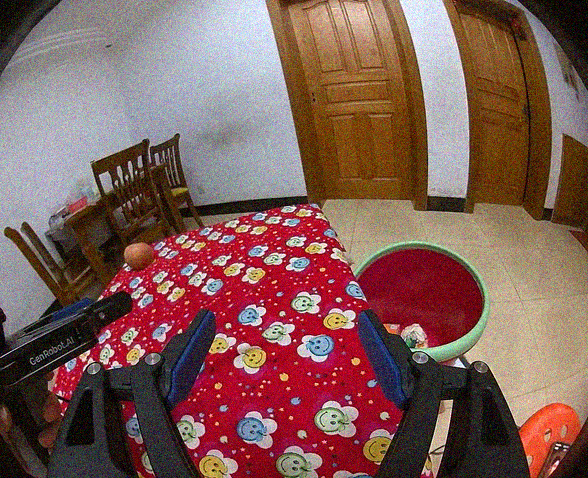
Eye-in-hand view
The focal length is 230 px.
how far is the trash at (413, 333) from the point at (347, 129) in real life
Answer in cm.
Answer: 166.0 centimeters.
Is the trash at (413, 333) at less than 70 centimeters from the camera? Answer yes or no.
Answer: Yes.
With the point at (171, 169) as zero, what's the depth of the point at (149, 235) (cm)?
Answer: -49.5 centimeters.
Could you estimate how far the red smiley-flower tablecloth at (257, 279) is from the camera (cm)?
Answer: 35.1 centimeters.
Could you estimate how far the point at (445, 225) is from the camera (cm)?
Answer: 132.9 centimeters.
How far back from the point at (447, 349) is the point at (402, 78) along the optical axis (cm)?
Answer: 98.4 centimeters.
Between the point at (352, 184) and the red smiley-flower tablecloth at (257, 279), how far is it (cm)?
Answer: 173.2 centimeters.
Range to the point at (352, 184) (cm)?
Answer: 185.0 centimeters.
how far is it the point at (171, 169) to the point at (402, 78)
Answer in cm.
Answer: 203.1 centimeters.
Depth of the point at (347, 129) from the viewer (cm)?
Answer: 160.6 centimeters.
